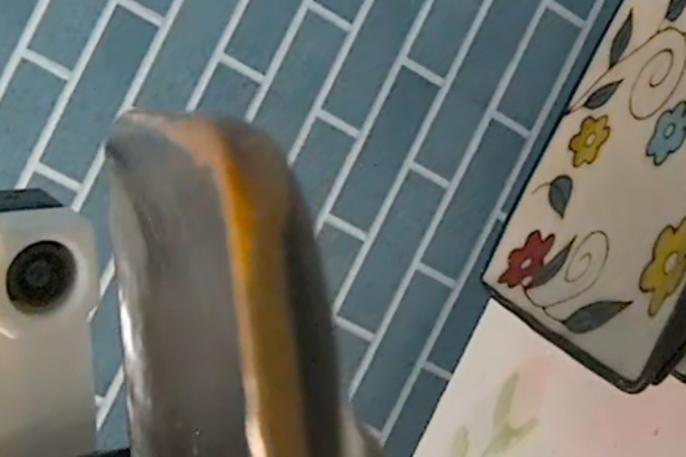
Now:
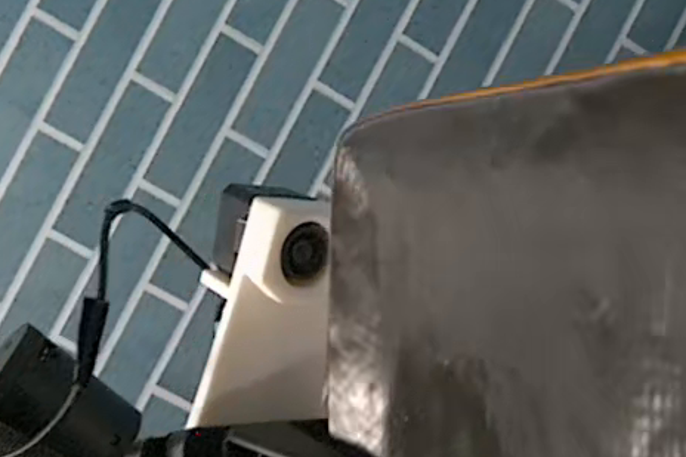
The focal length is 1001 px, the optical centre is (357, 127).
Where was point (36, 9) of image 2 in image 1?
out of view
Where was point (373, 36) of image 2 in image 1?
[281, 3]
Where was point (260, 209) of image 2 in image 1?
moved
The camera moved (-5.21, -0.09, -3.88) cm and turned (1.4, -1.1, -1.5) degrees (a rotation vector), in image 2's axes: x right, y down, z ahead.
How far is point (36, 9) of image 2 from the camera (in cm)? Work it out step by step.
Same point in image 1: out of view, so can't triangulate
Depth by eye ≈ 73.5 cm
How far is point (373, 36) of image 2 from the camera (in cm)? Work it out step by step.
Same point in image 1: (281, 3)
Lens distortion: small, but non-square pixels can throw off triangulation
Depth by eye ≈ 78.3 cm
